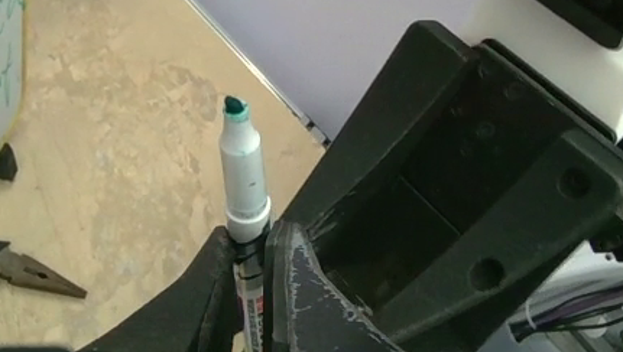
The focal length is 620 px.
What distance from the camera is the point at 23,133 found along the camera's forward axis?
0.504 metres

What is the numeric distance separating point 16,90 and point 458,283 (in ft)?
1.326

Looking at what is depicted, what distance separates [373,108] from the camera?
18.8 cm

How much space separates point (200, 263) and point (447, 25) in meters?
0.605

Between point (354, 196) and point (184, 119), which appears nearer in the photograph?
point (354, 196)

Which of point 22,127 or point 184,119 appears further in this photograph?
point 184,119

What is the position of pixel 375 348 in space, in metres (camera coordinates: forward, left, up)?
(0.080, -0.008, -0.022)

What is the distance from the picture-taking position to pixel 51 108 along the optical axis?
20.88 inches

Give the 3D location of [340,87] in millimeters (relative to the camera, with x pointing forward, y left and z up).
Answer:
(764, -35, 111)

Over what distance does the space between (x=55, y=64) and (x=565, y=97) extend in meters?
0.492

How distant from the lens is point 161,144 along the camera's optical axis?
0.593 meters

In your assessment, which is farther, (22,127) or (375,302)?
(22,127)

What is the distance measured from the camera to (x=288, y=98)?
0.789 m

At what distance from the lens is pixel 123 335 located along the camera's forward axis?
8.2 cm

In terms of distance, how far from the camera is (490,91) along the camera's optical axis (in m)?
0.181

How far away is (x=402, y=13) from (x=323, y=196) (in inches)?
21.05

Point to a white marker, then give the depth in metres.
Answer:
(242, 172), 0.120 metres

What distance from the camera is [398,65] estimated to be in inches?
7.30
